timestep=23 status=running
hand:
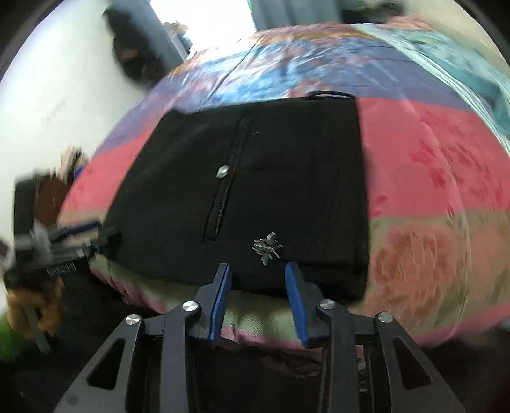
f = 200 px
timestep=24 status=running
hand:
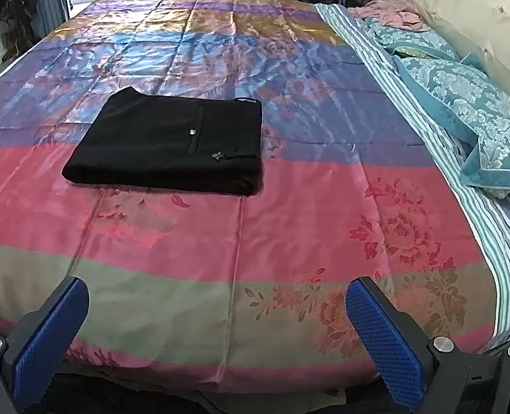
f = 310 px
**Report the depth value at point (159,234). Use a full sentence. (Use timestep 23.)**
The camera's distance to point (159,234) comes out to 0.175 meters.

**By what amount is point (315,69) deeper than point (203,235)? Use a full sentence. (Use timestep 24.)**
Subtracting the depth of point (203,235) from that of point (315,69) gives 0.397 meters.

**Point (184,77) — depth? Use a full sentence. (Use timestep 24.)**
From where the picture was taken, point (184,77) is about 0.664 meters away.

